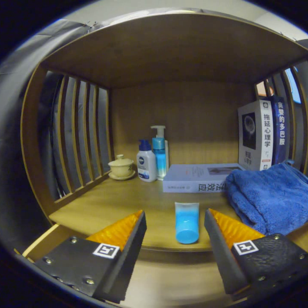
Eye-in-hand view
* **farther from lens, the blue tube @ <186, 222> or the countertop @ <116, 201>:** the countertop
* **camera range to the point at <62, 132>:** 27.6 cm
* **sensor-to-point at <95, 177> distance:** 41.6 cm
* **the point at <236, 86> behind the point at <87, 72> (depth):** 9.1 cm
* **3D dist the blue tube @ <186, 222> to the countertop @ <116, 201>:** 19.1 cm
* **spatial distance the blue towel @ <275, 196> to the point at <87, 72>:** 51.4 cm
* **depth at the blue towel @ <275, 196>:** 13.0 cm
